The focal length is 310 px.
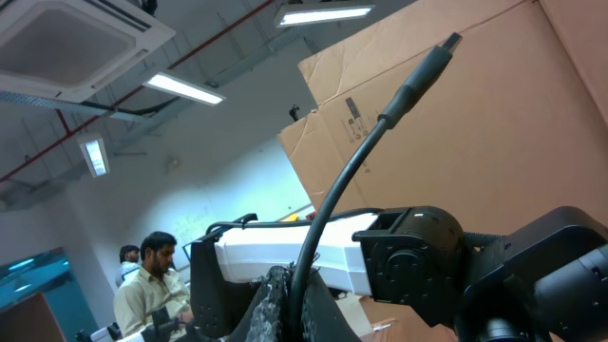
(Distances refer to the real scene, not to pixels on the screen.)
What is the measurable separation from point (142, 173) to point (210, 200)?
1176 millimetres

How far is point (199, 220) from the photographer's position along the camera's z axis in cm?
442.2

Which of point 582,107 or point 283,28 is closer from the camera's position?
point 582,107

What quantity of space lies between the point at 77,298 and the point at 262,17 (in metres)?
4.923

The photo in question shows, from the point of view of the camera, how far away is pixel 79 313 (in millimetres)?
4553

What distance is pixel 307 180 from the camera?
993 millimetres

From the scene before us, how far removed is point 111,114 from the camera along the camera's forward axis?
3718 millimetres

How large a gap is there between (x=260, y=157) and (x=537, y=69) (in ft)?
11.742

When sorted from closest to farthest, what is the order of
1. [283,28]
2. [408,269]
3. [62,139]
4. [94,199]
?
[408,269]
[283,28]
[62,139]
[94,199]

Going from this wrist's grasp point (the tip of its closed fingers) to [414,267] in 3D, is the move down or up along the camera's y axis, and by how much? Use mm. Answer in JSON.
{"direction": "down", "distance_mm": 35}

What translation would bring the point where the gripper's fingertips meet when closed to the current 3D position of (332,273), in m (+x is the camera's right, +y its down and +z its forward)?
(0.028, 0.056, 0.175)

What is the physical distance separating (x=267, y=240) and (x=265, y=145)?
3932 millimetres

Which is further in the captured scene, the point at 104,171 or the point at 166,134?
the point at 166,134

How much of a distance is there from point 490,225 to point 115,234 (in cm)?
516.0

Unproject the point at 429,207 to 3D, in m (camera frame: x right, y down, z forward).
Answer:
(0.117, 0.035, 0.282)

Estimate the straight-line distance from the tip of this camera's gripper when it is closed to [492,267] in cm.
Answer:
18.0

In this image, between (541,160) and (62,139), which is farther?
(62,139)

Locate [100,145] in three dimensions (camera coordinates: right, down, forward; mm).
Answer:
(-2438, -291, 3706)

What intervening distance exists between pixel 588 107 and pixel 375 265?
93.1 cm

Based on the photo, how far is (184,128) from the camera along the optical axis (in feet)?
14.558

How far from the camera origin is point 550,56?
84.1 centimetres

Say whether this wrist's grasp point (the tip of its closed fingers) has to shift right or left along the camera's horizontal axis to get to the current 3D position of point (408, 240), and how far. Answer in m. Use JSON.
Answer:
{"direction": "right", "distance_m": 0.079}

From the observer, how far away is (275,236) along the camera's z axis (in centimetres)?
31.7

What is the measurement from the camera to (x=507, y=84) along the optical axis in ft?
2.853

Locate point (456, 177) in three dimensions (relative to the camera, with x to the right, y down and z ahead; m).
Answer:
(0.455, 0.021, 0.902)

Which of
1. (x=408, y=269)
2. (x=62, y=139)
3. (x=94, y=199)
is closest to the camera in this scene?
(x=408, y=269)

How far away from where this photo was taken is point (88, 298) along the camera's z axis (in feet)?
15.639
